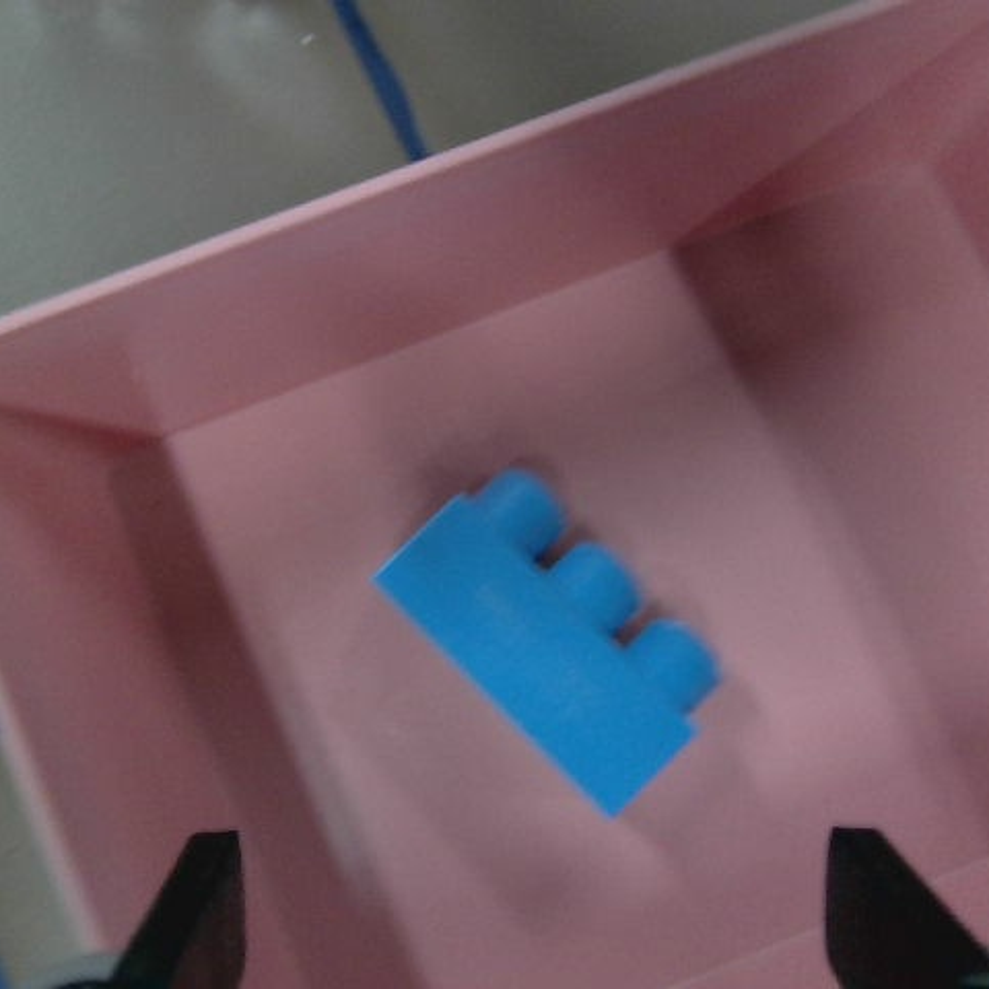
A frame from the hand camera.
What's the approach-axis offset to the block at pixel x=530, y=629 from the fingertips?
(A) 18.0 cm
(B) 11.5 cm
(B)
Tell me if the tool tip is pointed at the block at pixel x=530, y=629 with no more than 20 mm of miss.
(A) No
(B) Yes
(B)
